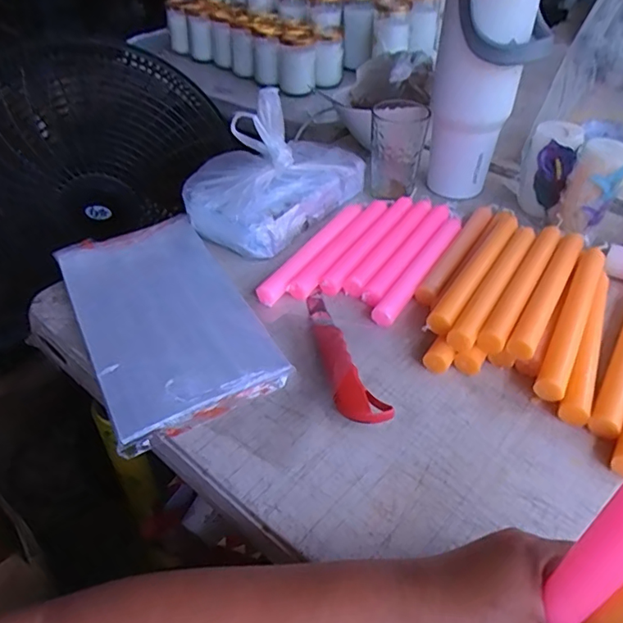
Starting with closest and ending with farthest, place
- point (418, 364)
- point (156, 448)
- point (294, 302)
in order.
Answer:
1. point (156, 448)
2. point (418, 364)
3. point (294, 302)

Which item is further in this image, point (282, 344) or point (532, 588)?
point (282, 344)

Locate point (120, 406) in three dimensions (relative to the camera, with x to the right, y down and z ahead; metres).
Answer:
(-0.159, 0.079, 0.438)

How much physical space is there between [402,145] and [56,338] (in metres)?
0.450

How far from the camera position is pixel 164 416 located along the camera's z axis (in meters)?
0.429

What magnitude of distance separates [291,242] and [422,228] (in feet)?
0.510

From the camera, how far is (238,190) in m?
0.588

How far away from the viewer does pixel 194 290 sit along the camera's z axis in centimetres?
54.0

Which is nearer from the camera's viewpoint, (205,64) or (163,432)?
(163,432)

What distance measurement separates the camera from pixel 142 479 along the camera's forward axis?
0.860 meters

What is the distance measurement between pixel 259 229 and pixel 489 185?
356 millimetres

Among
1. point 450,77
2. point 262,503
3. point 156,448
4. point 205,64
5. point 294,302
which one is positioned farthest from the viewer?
point 205,64

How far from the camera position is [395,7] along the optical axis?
95.4 centimetres

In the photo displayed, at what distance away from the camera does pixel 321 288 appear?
55.2 centimetres

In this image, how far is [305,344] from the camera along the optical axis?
0.495m

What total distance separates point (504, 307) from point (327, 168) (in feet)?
0.964

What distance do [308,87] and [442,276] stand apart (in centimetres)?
59.8

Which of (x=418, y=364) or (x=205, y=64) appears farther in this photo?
(x=205, y=64)

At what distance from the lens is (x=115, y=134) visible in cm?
73.5

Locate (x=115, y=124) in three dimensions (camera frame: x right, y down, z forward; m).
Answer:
(-0.274, -0.262, 0.736)

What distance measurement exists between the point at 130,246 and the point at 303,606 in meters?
0.439

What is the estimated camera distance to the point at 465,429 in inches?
16.86

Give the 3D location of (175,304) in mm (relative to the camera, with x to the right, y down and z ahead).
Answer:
(-136, -7, 526)
